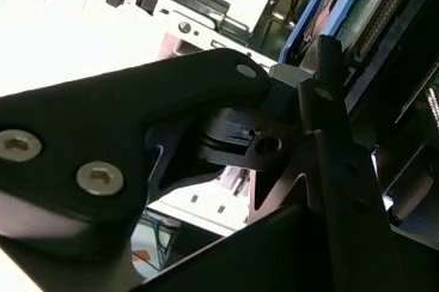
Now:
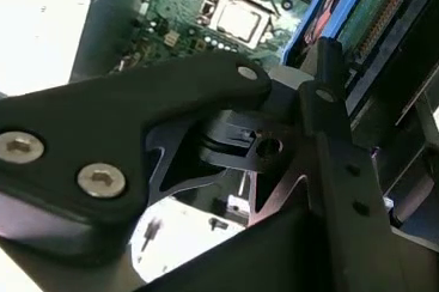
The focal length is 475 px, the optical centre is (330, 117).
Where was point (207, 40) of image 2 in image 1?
out of view
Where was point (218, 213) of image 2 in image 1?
hidden
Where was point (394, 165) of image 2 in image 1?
moved
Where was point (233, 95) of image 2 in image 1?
on the gripper
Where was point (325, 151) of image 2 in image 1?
on the gripper
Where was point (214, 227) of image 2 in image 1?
hidden
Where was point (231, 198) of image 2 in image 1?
hidden
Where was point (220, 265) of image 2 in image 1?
on the gripper
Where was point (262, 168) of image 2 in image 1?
on the gripper
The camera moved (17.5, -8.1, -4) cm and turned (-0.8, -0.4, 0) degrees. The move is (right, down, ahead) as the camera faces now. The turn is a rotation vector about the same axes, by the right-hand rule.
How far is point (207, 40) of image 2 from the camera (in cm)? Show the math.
Match in image 1: out of view, so can't triangulate
Depth ≈ 49.4 cm
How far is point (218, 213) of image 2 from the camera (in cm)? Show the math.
Match in image 1: hidden, so can't triangulate
Depth ≈ 42.6 cm
